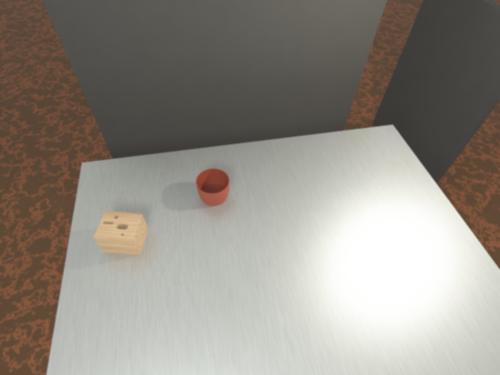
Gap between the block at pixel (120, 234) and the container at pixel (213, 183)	16.1 cm
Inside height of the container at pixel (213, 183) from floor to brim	6.1 cm
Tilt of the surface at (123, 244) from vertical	1 deg
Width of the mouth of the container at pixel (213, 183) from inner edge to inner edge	9.0 cm
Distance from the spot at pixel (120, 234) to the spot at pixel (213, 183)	30.9 cm
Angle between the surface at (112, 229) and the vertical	89 deg
